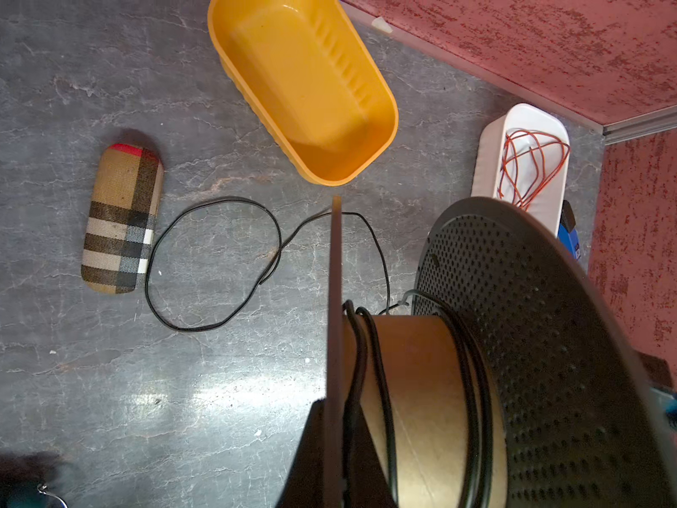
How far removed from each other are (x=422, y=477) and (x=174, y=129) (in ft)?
1.36

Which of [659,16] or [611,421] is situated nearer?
[611,421]

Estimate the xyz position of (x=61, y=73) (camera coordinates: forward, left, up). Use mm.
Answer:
(316, 313, 191)

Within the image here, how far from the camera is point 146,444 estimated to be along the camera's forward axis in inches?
14.34

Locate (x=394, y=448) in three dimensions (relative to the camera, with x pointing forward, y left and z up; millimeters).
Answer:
(100, -20, -63)

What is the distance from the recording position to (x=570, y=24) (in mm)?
430

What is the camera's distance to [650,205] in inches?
24.71

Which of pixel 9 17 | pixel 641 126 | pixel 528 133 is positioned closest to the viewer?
pixel 9 17

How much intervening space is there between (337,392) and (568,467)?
6.1 centimetres

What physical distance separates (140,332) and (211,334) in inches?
3.24

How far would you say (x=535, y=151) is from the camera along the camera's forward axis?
22.14 inches

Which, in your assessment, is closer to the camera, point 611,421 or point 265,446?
point 611,421

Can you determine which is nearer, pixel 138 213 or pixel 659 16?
pixel 138 213

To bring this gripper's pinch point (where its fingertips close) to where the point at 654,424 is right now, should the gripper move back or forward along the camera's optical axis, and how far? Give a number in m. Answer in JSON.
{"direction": "back", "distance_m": 0.038}

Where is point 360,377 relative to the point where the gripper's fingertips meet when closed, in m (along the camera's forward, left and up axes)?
(0.006, -0.010, 0.010)

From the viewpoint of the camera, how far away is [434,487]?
0.10 metres

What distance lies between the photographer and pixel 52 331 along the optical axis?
32.5cm

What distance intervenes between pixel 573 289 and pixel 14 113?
1.628 ft

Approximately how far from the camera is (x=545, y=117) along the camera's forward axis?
19.76 inches

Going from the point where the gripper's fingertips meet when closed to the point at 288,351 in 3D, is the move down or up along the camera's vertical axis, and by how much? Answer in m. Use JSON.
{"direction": "down", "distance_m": 0.084}

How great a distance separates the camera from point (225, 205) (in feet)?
1.26

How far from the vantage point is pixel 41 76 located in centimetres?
31.0

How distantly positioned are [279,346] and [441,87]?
19.05 inches

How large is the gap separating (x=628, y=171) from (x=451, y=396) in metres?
0.87

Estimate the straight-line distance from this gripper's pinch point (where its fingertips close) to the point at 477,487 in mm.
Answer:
54

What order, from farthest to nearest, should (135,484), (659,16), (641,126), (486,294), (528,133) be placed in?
(641,126) → (528,133) → (659,16) → (135,484) → (486,294)

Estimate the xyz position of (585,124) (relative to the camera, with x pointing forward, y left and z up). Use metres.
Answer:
(0.658, -0.562, 0.277)
